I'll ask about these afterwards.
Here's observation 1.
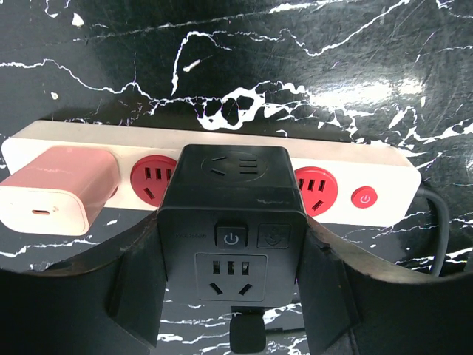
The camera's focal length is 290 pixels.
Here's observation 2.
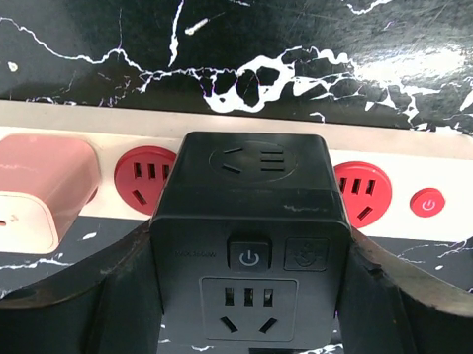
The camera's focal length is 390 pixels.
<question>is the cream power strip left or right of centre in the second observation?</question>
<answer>Right</answer>
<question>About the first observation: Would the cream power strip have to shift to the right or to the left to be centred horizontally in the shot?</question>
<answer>Left</answer>
